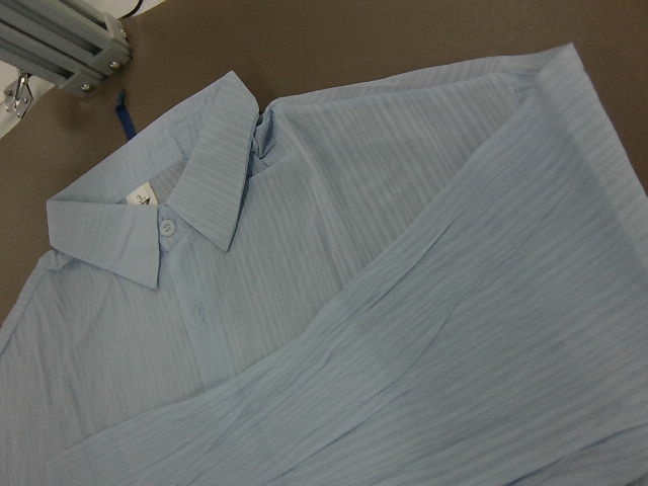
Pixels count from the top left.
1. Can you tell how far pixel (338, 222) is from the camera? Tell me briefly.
Around 11.5 in.
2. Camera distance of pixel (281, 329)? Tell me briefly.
Its depth is about 11.8 in.
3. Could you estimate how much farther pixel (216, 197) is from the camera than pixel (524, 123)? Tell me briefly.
Close to 3.2 in.
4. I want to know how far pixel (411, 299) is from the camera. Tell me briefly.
It's 10.5 in away.
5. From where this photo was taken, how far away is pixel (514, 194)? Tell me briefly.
Somewhere near 9.8 in.
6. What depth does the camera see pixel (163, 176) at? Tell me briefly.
13.9 in from the camera.
